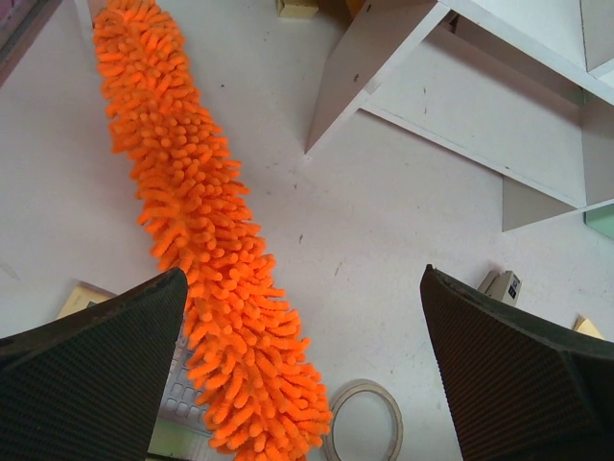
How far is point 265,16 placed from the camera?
1.612 feet

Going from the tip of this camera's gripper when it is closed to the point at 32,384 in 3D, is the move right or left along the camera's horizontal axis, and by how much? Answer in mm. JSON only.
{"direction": "left", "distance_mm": 47}

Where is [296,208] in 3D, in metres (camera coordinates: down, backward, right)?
(-0.025, -0.437, -0.012)

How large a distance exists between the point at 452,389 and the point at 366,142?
41.9 cm

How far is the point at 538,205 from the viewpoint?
512mm

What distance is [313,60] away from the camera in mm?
503

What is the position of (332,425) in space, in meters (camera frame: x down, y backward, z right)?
(0.198, -0.379, 0.026)

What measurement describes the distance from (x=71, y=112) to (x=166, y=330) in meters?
0.342

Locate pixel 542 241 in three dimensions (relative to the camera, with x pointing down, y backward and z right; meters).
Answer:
(0.018, -0.582, 0.366)

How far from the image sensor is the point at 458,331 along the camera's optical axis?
11.3cm

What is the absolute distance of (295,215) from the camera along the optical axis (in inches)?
17.11

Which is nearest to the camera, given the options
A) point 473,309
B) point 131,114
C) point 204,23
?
point 473,309

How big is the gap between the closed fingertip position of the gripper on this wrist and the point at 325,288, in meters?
0.281

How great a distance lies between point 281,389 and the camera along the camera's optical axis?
260 millimetres

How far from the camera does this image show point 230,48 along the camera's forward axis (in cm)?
45.9

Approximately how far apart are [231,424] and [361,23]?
0.401m

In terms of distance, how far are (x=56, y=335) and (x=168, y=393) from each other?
0.920ft

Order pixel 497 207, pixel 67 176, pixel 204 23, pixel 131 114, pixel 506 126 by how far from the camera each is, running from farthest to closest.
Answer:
pixel 497 207 > pixel 204 23 > pixel 506 126 > pixel 67 176 > pixel 131 114

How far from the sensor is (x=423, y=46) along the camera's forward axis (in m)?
0.407

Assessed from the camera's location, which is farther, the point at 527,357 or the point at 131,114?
the point at 131,114

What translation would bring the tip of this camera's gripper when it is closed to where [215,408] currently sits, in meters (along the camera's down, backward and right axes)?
(0.100, -0.099, -0.059)

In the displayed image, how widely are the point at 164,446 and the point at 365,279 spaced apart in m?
0.262

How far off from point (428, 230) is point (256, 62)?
308 millimetres

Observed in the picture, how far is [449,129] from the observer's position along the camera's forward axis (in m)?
0.389

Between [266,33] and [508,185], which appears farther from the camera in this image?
[508,185]

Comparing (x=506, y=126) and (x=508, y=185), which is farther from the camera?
(x=508, y=185)

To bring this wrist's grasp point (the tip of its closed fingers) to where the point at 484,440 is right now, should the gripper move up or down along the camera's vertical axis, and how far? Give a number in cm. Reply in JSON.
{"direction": "down", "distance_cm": 3.6}
